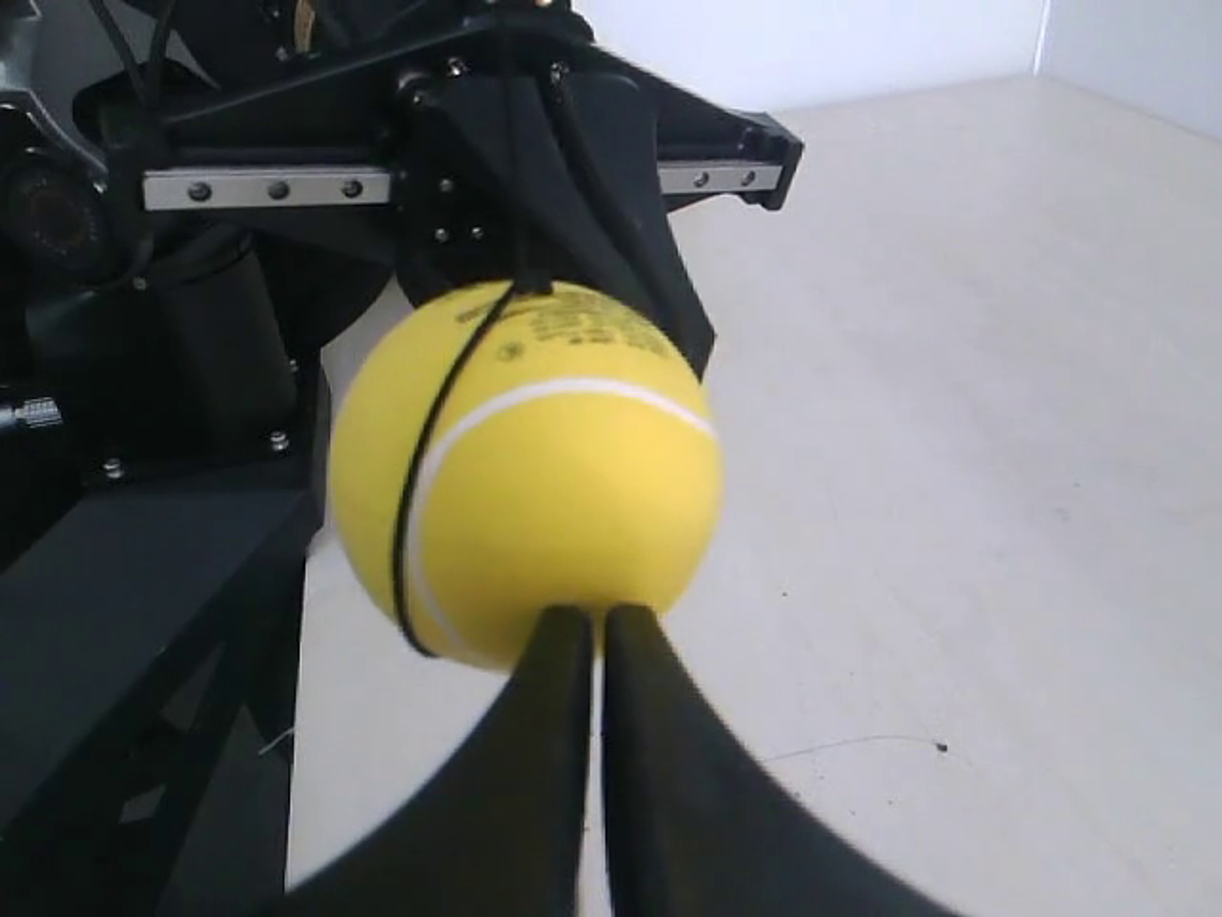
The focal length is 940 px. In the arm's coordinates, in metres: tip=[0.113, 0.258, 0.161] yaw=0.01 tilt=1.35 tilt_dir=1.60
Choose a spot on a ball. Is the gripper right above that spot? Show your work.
Ball: at (526, 480)
Where the gripper would land: (604, 667)
Offset right in the image ≈ -0.008 m
Offset up in the image ≈ 0.010 m
Image right, in the arm's axes = (cos(yaw), sin(yaw)) = (cos(0.01), sin(0.01)) = (1.000, 0.010)
Image up, in the arm's axes = (-sin(yaw), cos(yaw)) = (-0.010, 1.000)
Move = offset right · image right + offset up · image up = -0.008 · (1.000, 0.010) + 0.010 · (-0.010, 1.000) = (-0.008, 0.010) m
New position = tip + move = (0.113, 0.258) + (-0.008, 0.010) = (0.105, 0.268) m
Length of the move = √((-0.008)² + 0.010²) = 0.013 m
Lined up (within 0.02 m)? 0.013 < 0.02, so yes
